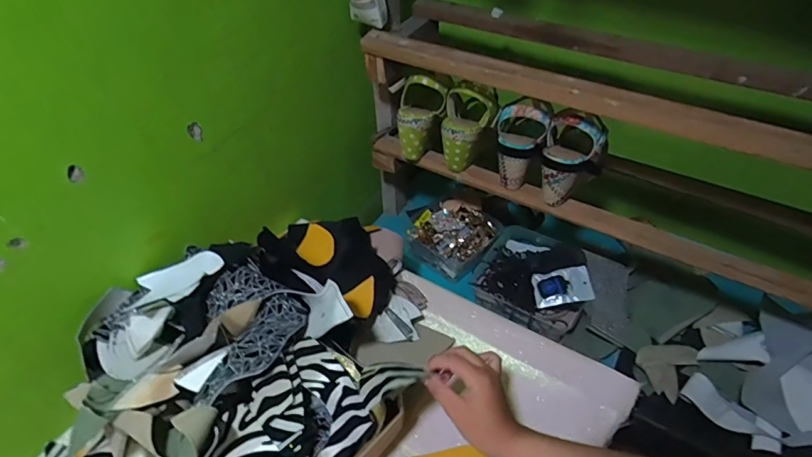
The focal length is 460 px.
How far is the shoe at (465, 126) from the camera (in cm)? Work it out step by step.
Edges: (477, 84), (454, 172)
Real span across the view ≈ 15.1 cm
Span in pixels = √((477 − 454)² + (172 − 84)²) = 91 px
Distance from the camera = focal length × real span / span in pixels = 460 × 15.1 / 91 = 76.3 cm
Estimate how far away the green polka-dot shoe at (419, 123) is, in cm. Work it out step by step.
Edges: (429, 75), (407, 161)
Real span across the view ≈ 15.3 cm
Span in pixels = √((429 − 407)² + (161 − 75)²) = 89 px
Distance from the camera = focal length × real span / span in pixels = 460 × 15.3 / 89 = 79.1 cm
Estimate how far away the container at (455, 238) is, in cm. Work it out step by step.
Edges: (421, 211), (481, 255)
Real span across the view ≈ 15.9 cm
Span in pixels = √((481 − 421)² + (255 − 211)²) = 74 px
Distance from the camera = focal length × real span / span in pixels = 460 × 15.9 / 74 = 98.8 cm
